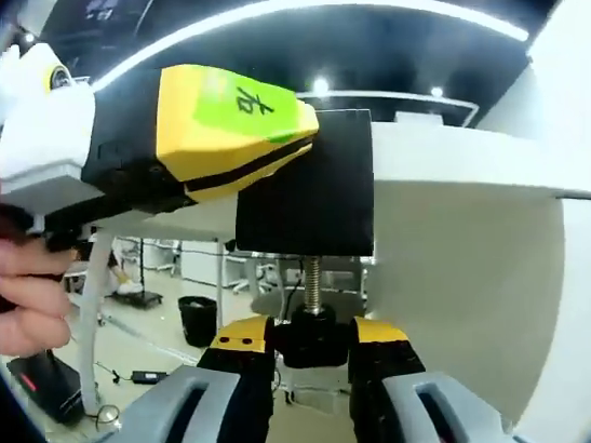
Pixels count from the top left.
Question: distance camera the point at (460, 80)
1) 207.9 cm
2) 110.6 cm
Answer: 1) 207.9 cm

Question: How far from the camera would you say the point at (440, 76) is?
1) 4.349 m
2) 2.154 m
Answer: 2) 2.154 m

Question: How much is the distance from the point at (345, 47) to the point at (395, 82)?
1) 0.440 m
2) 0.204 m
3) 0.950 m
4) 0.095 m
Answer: 3) 0.950 m

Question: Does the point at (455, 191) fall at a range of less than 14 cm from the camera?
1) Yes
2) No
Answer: 1) Yes

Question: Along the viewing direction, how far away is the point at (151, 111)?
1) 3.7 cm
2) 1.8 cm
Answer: 1) 3.7 cm

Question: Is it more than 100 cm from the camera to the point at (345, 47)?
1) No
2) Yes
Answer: 2) Yes

